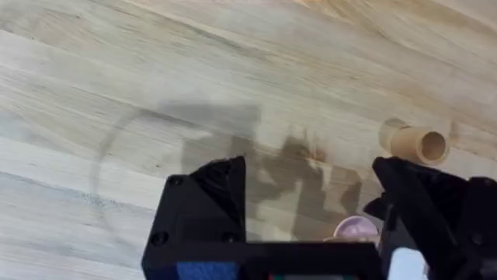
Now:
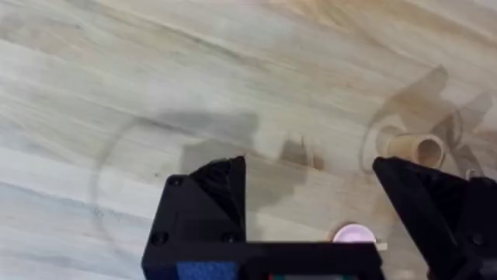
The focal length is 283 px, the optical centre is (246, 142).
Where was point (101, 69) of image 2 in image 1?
[102, 60]
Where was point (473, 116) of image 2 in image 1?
[478, 109]
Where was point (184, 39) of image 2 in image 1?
[186, 29]
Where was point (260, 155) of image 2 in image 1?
[262, 147]
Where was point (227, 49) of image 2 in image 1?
[230, 40]
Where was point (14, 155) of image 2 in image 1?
[15, 146]
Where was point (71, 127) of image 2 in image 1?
[73, 118]
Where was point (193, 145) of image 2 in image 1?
[195, 137]
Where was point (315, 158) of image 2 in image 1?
[318, 150]
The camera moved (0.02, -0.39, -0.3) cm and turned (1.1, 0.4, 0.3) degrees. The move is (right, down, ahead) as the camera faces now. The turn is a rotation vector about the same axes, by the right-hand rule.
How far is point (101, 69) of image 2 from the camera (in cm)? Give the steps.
Same point in image 1: (102, 60)
Lens distortion: small
With the camera's turn undone = (102, 60) rotated by (-1.1, -0.4, -0.3) degrees = (100, 66)
Parallax in y = 66 - 69 = -3 px, too small to triangulate
Estimated depth ~ 40.9 cm
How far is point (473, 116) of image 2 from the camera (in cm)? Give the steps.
Same point in image 1: (478, 109)
Lens distortion: small
With the camera's turn undone = (478, 109) rotated by (-1.1, -0.4, -0.3) degrees = (474, 113)
Parallax in y = 113 - 116 = -3 px, too small to triangulate
Estimated depth ~ 51.1 cm
